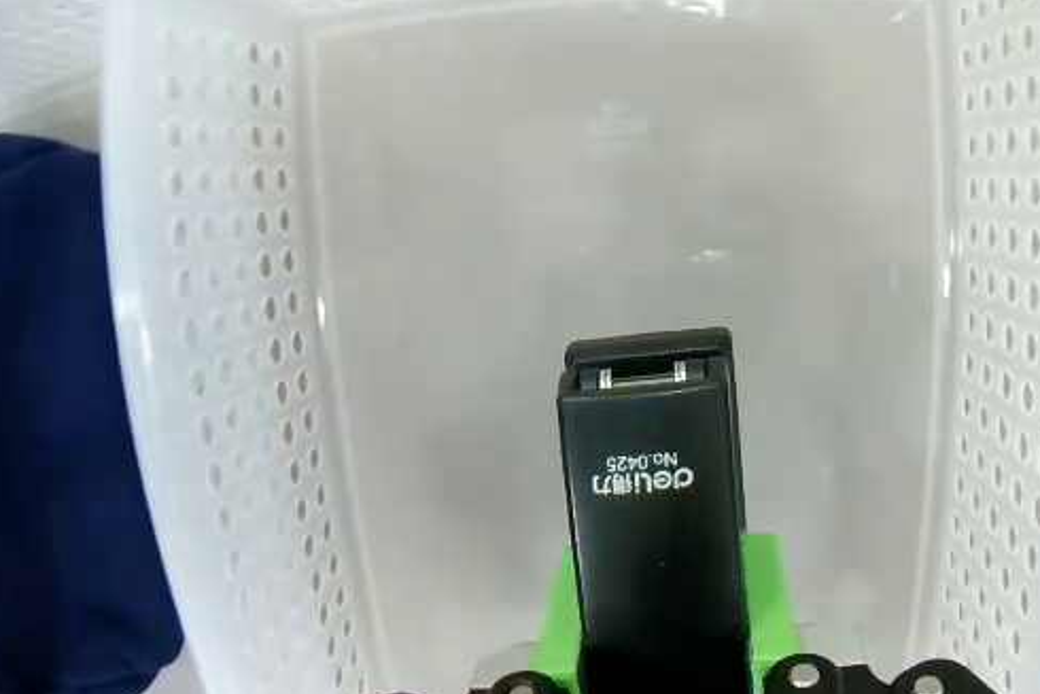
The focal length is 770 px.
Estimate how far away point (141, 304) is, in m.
0.155
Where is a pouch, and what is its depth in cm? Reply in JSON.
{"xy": [24, 495], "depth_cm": 20.3}
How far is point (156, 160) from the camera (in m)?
0.155
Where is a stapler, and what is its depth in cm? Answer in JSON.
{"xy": [650, 516], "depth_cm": 11.7}
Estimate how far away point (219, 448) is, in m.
0.182
